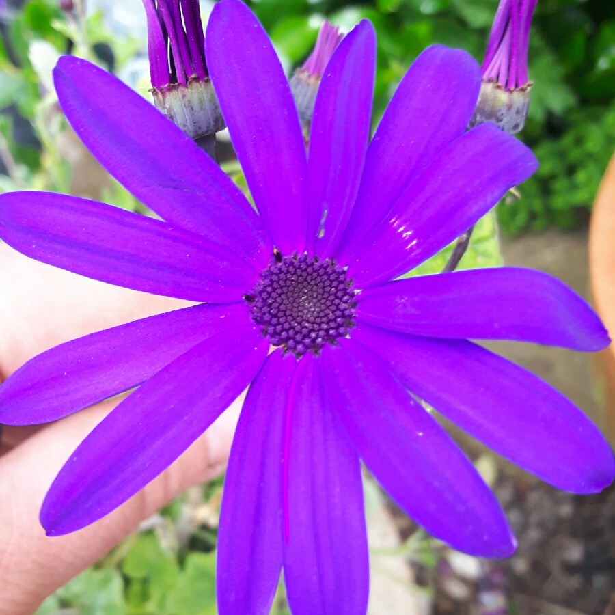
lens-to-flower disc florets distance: 122 mm.
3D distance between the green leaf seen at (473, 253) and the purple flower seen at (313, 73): 37 mm.
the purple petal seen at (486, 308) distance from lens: 104 mm.
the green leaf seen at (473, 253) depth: 142 mm.
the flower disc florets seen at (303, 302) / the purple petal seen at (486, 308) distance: 27 mm.
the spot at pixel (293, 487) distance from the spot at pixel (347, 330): 22 mm.
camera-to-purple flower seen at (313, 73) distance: 127 mm.
